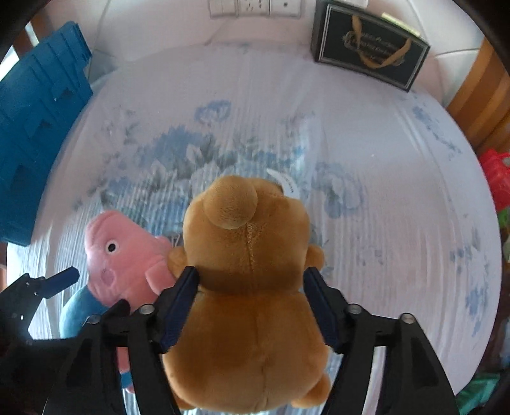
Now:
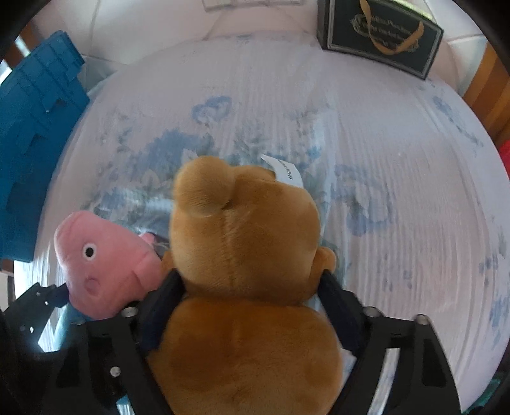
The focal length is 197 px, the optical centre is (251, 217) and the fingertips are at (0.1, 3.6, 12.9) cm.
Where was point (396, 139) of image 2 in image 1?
[372, 143]
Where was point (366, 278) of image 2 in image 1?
[341, 252]
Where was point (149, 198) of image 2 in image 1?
[156, 188]
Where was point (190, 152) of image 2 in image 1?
[194, 147]
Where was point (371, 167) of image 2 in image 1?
[347, 164]
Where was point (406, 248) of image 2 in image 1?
[377, 232]
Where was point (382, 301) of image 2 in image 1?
[357, 273]
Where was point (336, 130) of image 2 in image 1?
[319, 133]
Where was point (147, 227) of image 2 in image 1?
[152, 215]
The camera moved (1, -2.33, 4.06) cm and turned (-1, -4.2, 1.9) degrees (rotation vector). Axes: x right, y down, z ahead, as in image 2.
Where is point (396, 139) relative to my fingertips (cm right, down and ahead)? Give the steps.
Match in image 1: (372, 143)
Lens distortion: too large to triangulate
Depth ≈ 19.7 cm
Right of the camera ≈ 19.6 cm
Down from the camera ≈ -10.5 cm
Offset = (right, down, depth) - fingertips = (19.6, -10.5, 19.7) - (0.1, 3.6, 12.9) = (19.5, -14.1, 6.8) cm
Would closing now pinch that exact spot? no
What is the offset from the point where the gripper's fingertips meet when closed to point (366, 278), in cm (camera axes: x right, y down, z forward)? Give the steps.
Match in image 1: (341, 252)
Lens distortion: too large to triangulate
Depth ≈ 15.5 cm
Right of the camera ≈ 10.8 cm
Down from the camera ≈ 5.8 cm
Offset = (right, down, depth) - fingertips = (10.8, 5.8, 15.5) - (0.1, 3.6, 12.9) = (10.7, 2.2, 2.6) cm
Would closing now pinch that exact spot? no
